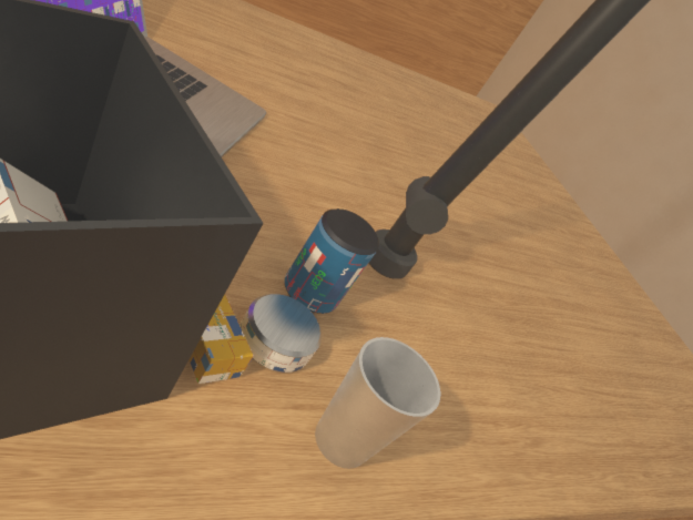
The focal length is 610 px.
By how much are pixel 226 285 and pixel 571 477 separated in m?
0.52

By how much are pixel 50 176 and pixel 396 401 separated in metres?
0.41

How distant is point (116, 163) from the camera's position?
1.896 feet

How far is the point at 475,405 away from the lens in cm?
75.2

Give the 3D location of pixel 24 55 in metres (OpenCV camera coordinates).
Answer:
(-0.270, -0.171, 0.513)

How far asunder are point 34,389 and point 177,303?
115 millimetres

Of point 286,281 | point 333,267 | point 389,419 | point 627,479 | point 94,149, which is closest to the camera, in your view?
point 389,419

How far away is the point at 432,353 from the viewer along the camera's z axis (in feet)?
2.58

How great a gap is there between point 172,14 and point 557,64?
750 mm

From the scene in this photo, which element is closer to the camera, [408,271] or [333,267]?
[333,267]

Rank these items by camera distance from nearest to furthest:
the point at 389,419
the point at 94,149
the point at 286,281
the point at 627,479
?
the point at 389,419 → the point at 94,149 → the point at 286,281 → the point at 627,479

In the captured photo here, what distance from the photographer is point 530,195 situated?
1360 millimetres

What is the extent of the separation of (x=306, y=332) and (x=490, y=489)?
26.4 centimetres

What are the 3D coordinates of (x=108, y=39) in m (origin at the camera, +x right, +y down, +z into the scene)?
(-0.211, -0.195, 0.540)

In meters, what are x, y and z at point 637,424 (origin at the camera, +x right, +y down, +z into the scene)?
(0.429, 0.242, 0.902)

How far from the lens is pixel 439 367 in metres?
0.77

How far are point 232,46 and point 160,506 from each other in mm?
905

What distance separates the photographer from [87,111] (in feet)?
1.91

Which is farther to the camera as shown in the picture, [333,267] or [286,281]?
[286,281]

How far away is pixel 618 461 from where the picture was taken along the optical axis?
2.667ft

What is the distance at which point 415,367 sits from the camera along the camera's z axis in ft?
1.92

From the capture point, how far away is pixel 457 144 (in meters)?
1.36
